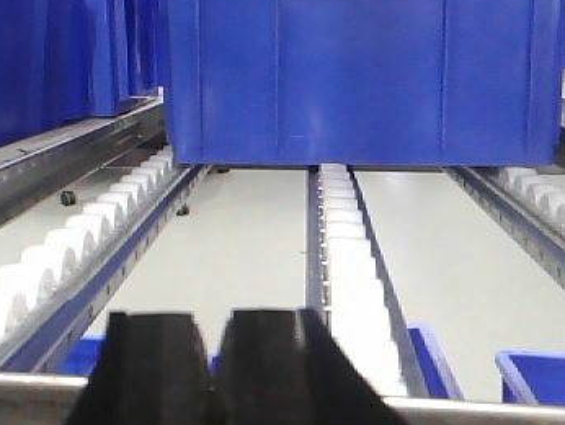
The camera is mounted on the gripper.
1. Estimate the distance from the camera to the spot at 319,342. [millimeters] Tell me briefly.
107 mm from the camera.
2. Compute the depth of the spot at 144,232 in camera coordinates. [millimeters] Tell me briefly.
That's 659 mm.
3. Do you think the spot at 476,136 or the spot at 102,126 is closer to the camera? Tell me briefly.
The spot at 476,136 is closer to the camera.
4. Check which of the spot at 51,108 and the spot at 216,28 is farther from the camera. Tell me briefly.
The spot at 51,108 is farther.
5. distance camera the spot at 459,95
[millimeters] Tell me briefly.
I'd estimate 647 mm.
